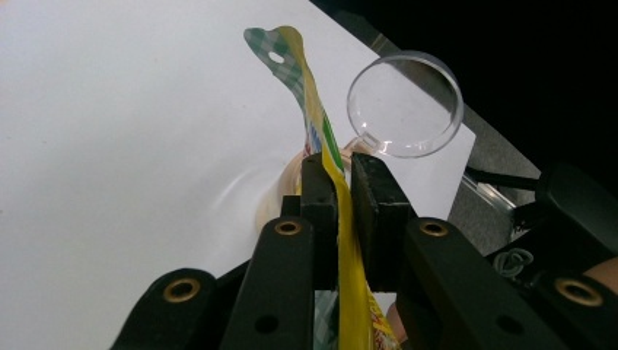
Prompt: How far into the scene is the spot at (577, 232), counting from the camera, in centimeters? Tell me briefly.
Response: Looking through the camera, the spot at (577, 232) is about 35.5 centimeters away.

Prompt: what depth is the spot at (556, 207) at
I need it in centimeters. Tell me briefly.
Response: The spot at (556, 207) has a depth from the camera of 35.6 centimeters.

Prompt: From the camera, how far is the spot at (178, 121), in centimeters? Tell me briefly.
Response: The spot at (178, 121) has a depth from the camera of 31.4 centimeters.

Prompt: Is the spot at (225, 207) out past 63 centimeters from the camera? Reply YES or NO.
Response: NO.

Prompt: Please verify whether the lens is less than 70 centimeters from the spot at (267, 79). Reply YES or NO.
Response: YES.

